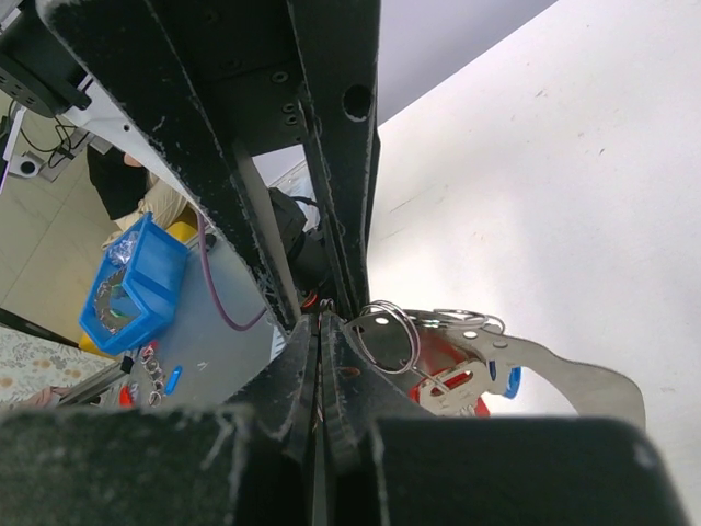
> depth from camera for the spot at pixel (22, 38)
Approximately 35.6 centimeters.
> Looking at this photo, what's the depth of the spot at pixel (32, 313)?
I'd estimate 240.9 centimeters.
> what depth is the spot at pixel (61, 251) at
Roughly 261.6 centimeters.
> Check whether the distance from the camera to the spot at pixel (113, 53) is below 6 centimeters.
nope
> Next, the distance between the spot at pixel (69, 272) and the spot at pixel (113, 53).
297.6 centimeters or so.
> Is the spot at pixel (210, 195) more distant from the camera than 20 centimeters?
nope
